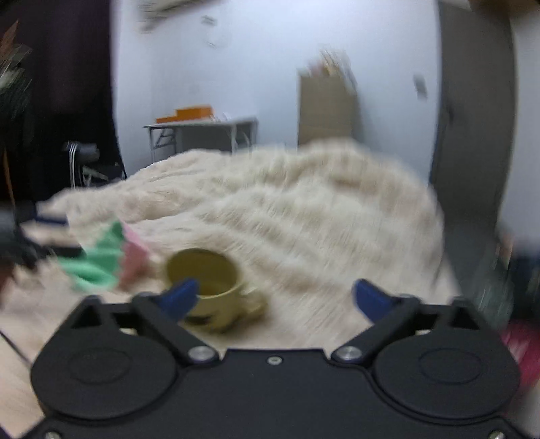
closest to lens, the point at <254, 100> or the cloth at <98, 260>: the cloth at <98, 260>
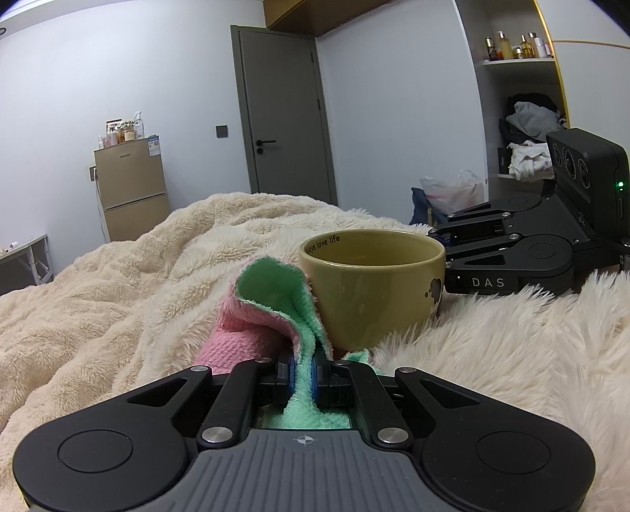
closest to lens, the round mug at <372, 289> or the grey door at <285, 114>: the round mug
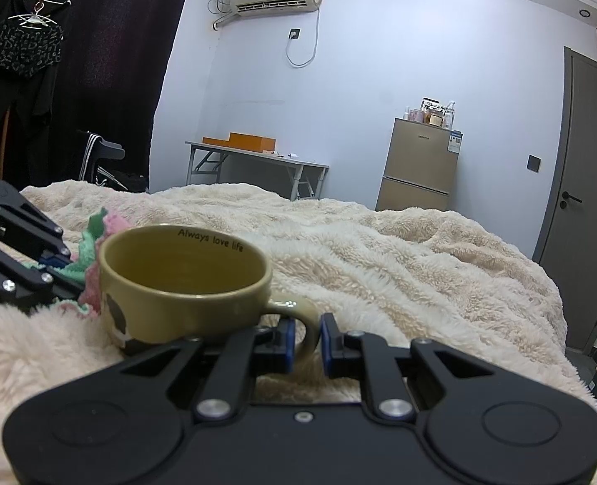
closest to lens, the mug handle at <298, 305> or the orange box at <252, 140>: the mug handle
